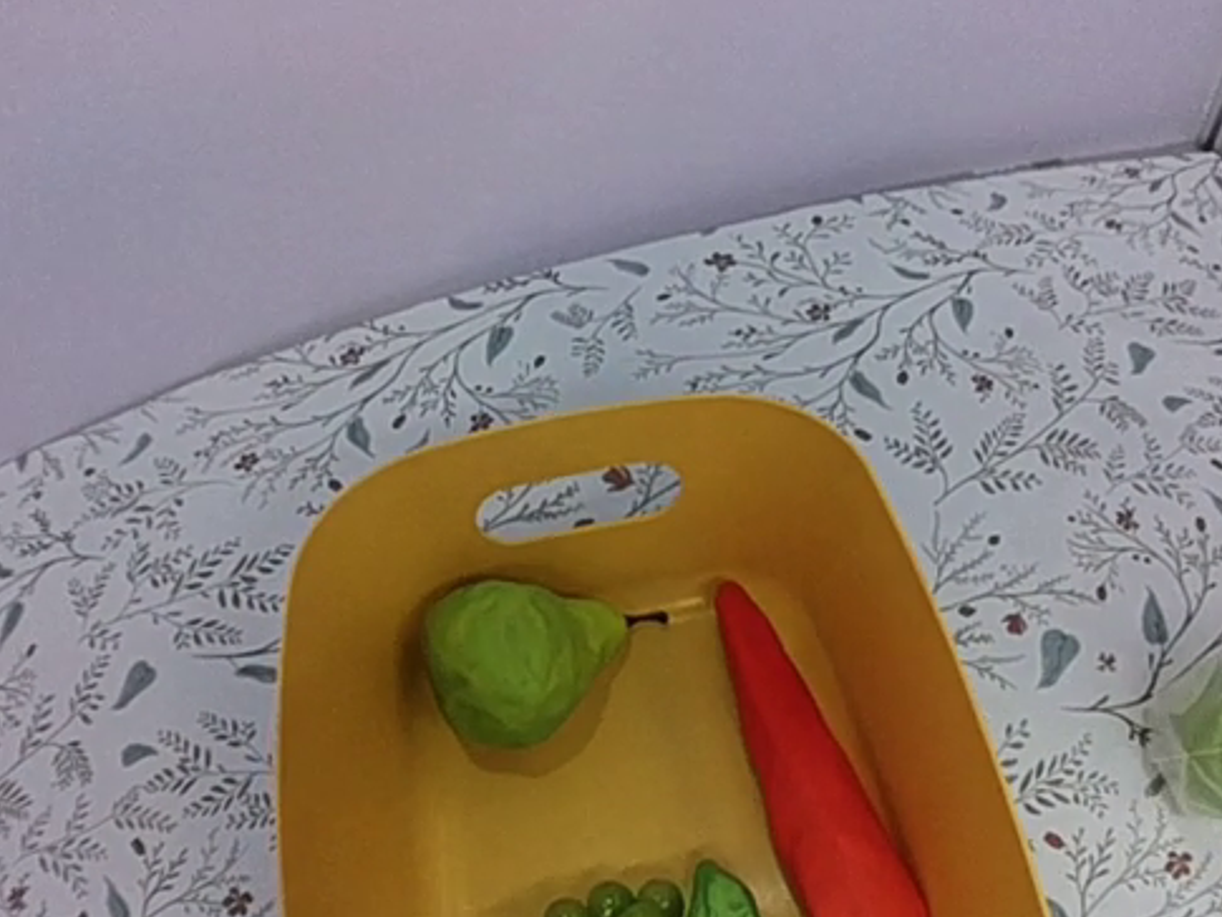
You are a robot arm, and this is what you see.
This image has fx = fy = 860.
Carrying the red-orange tapered vegetable to the green pear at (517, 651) means a horizontal move to the left in the frame.
Considering only the image's vertical axis, the way the red-orange tapered vegetable lies from the green pear is down.
